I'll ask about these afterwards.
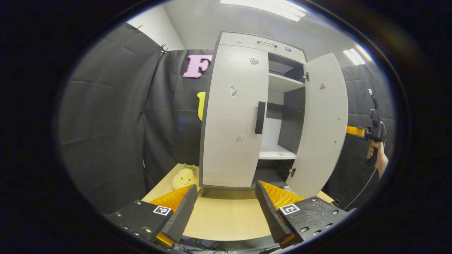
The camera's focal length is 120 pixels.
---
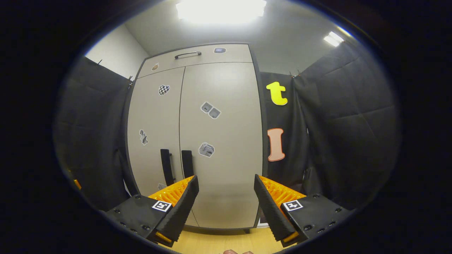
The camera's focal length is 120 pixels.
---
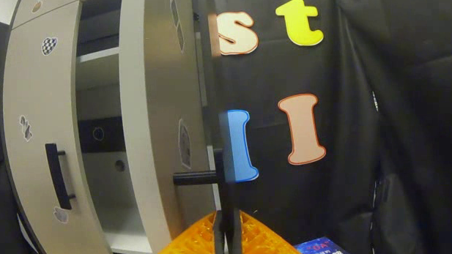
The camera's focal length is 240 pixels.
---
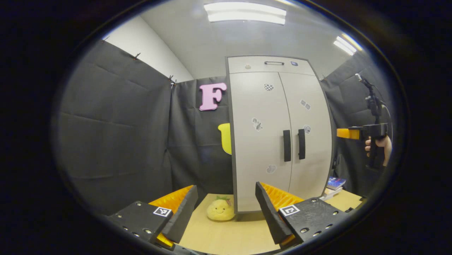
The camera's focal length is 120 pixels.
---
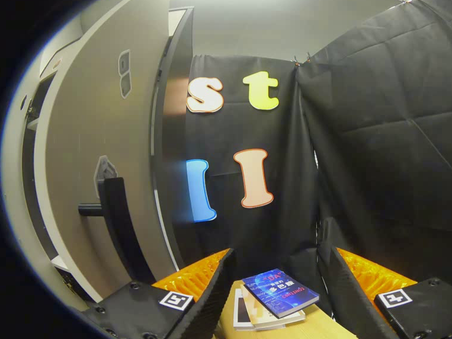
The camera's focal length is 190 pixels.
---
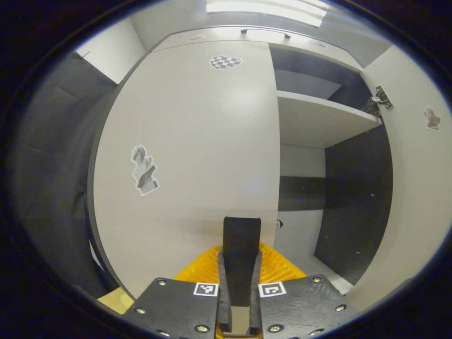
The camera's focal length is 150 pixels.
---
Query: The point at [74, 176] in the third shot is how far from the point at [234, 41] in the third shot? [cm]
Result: ~73.0 centimetres.
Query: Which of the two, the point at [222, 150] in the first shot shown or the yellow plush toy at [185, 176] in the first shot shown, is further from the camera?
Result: The yellow plush toy at [185, 176] in the first shot shown.
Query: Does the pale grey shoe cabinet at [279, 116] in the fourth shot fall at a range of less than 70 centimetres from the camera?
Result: Yes.
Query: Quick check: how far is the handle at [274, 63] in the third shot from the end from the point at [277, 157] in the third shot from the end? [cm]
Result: ~52.4 centimetres.
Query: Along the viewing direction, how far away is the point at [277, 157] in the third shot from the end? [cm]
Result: ~41.1 centimetres.
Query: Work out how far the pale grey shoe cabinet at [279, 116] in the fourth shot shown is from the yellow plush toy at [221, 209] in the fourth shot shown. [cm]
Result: ~62.7 centimetres.
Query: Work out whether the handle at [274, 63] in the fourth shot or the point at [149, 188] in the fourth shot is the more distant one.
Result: The point at [149, 188] in the fourth shot.
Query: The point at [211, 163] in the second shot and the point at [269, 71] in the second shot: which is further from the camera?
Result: The point at [269, 71] in the second shot.
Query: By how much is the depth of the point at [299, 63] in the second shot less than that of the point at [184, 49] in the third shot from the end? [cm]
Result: 82.7 centimetres.
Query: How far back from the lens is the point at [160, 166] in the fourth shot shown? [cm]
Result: ~74.7 centimetres.
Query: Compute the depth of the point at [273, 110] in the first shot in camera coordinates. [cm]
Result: ~67.8 centimetres.
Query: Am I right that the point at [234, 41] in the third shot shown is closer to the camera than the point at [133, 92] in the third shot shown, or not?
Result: No.
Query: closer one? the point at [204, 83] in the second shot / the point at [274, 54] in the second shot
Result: The point at [204, 83] in the second shot.
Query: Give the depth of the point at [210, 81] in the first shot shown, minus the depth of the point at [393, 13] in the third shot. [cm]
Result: -13.8 centimetres.
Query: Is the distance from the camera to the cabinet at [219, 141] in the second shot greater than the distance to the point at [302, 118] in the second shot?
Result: No.
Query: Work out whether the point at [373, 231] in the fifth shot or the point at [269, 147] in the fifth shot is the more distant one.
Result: The point at [269, 147] in the fifth shot.
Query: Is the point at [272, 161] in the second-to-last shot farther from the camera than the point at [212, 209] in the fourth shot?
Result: Yes.
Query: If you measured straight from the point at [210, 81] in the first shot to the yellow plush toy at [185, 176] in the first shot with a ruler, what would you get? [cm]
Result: ~56.9 centimetres.
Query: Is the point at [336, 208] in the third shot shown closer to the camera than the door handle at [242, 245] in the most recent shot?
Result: No.
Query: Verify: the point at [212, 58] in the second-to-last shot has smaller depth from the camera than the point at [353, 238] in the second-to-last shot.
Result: No.
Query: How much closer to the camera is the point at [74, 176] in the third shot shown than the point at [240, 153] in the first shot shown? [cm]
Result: 13.8 centimetres.
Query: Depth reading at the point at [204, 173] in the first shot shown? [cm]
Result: ~48.3 centimetres.
